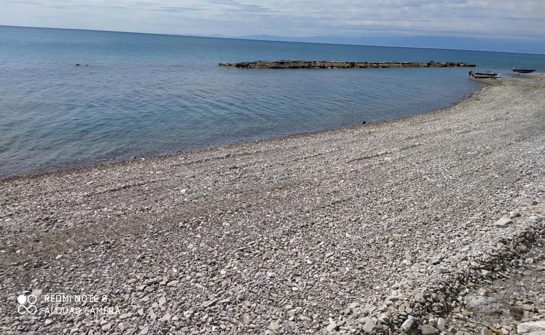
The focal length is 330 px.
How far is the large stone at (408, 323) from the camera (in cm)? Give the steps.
Edge pixels: (412, 316), (403, 331)
Actual size ≈ 29.7 cm
Size in pixels = √((412 - 403)² + (331 - 316)²) = 17 px
Depth = focal length · actual size / size in pixels = 330 · 29.7 / 17 = 576.5 cm
